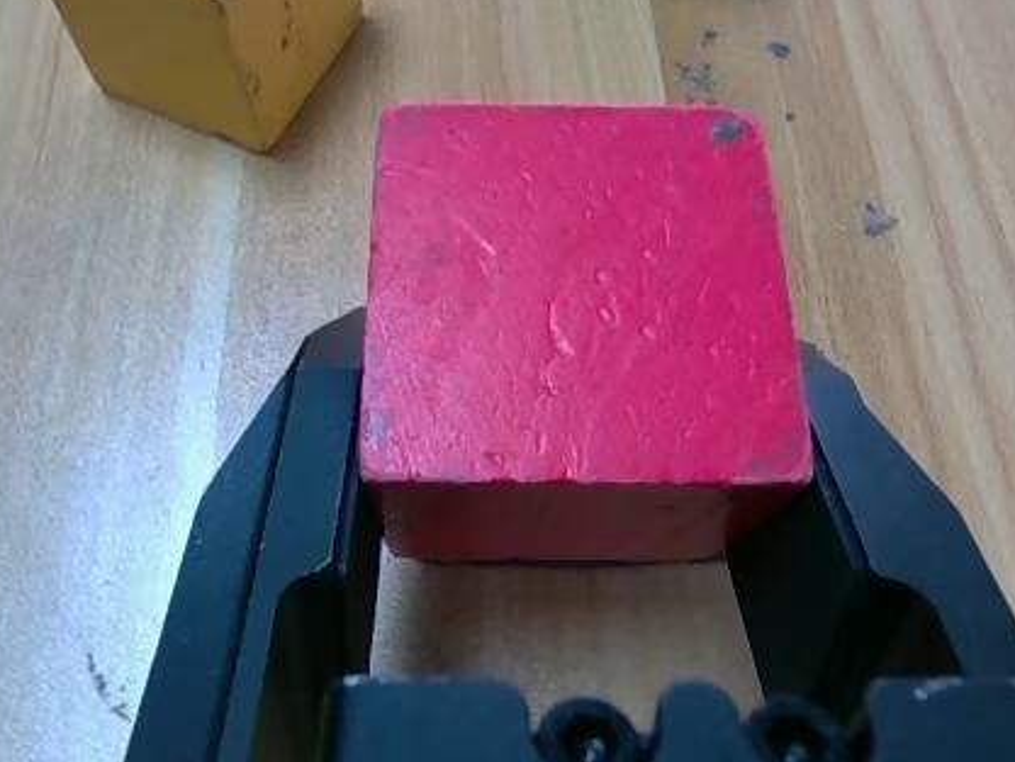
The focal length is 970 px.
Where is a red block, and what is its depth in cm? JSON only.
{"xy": [585, 388], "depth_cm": 9.1}
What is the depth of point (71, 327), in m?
0.161
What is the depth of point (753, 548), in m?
0.106
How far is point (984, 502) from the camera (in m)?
0.148
